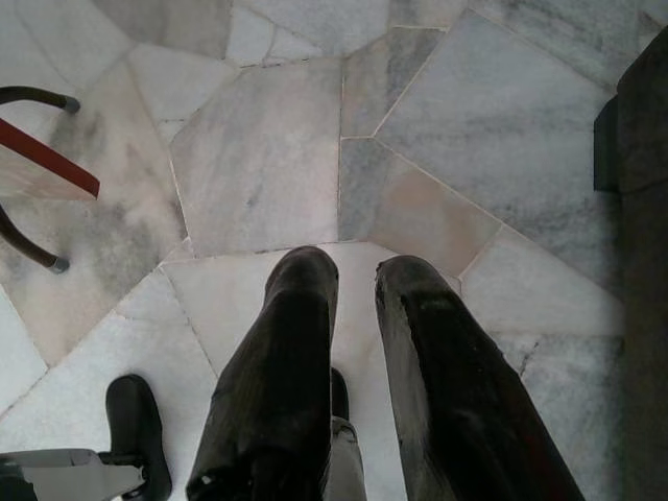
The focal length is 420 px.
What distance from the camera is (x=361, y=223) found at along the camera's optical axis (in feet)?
2.17

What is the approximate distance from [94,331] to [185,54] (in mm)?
481

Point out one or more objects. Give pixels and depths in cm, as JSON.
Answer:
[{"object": "pale marble floor", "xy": [282, 145], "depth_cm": 68.4}]

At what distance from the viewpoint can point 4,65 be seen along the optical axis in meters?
0.72

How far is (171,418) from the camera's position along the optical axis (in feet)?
2.06

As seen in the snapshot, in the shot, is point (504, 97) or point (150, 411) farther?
point (504, 97)

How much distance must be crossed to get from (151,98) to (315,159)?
29.9 cm

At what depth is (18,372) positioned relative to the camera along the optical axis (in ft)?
2.12

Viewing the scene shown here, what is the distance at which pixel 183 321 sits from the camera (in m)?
0.65

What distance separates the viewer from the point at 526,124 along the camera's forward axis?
67.9cm

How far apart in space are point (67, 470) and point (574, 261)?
71.3 cm

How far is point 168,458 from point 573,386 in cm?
62.0

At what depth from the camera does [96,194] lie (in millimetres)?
422

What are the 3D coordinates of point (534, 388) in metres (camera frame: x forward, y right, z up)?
(0.626, 0.304, -0.219)

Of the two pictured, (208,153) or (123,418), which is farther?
(208,153)

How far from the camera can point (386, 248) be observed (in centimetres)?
65.6

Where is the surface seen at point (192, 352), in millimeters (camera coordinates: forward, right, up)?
(641, -217, -167)
